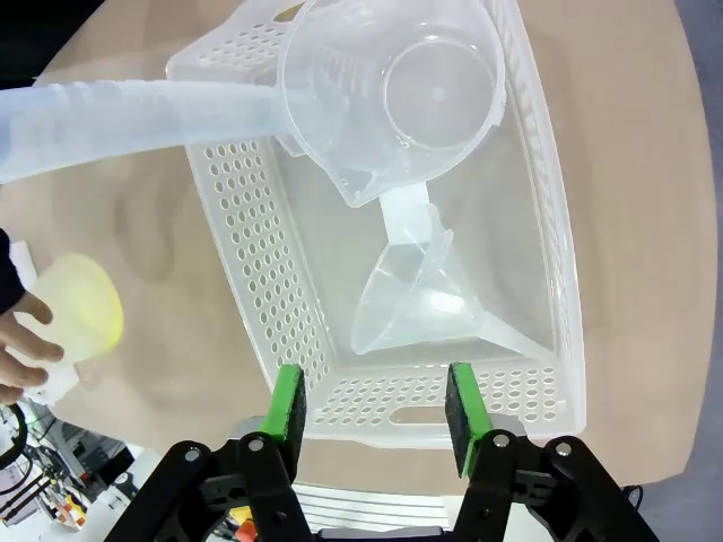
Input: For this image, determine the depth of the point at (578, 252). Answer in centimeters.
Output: 25.2 centimeters
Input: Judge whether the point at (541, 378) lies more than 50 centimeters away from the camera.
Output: No
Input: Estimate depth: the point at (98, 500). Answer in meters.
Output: 0.663 meters
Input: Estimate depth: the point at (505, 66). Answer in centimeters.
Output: 22.9 centimeters
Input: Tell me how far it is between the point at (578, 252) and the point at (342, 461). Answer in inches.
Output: 12.2 inches
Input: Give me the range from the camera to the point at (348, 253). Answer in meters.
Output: 0.316 meters
